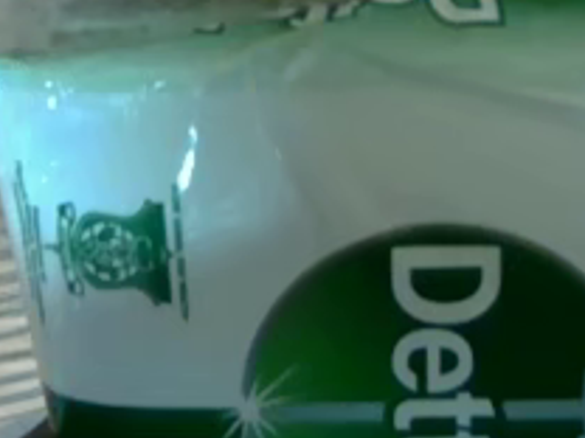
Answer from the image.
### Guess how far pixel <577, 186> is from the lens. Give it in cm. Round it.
6 centimeters

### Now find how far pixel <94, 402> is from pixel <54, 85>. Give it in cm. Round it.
2 centimeters

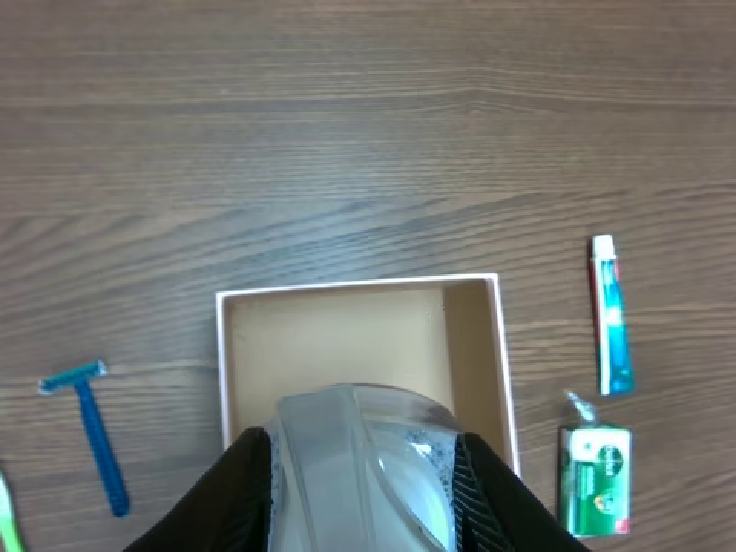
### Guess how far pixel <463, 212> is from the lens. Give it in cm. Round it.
45 centimeters

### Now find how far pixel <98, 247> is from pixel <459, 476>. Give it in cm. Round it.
38 centimeters

